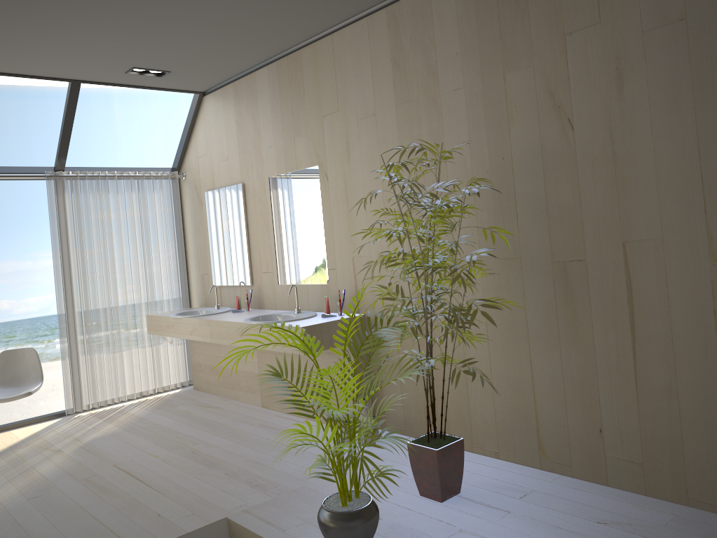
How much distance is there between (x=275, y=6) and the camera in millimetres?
3718

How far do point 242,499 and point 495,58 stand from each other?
2666mm

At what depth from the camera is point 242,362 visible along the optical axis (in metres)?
5.26

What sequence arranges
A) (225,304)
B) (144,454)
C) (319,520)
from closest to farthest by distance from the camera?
(319,520) < (144,454) < (225,304)

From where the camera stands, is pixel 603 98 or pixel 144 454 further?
pixel 144 454

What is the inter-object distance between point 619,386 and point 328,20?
9.31 ft

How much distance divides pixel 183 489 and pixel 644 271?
265cm

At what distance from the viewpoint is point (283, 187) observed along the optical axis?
4821 millimetres

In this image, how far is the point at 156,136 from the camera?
15470 mm

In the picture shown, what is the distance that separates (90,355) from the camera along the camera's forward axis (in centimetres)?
548

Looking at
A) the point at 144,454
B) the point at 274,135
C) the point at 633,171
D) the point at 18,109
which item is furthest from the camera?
the point at 18,109

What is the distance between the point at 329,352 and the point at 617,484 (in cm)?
201

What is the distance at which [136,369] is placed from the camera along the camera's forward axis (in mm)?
5725

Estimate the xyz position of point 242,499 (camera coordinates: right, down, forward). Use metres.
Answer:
(-0.60, 1.19, 3.30)

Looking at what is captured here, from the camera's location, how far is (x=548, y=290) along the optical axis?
3165 millimetres

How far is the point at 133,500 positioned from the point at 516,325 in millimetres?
2260

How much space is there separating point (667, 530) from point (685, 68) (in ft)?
6.24

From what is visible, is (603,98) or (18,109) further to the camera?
(18,109)

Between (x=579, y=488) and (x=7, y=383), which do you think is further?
(x=7, y=383)

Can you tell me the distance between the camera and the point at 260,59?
4.75m

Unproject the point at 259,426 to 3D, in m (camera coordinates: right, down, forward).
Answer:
(-0.72, 1.14, 4.57)

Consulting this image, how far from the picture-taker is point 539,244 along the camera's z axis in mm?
3174

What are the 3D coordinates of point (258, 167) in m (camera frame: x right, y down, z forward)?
(-0.82, -0.83, 5.05)
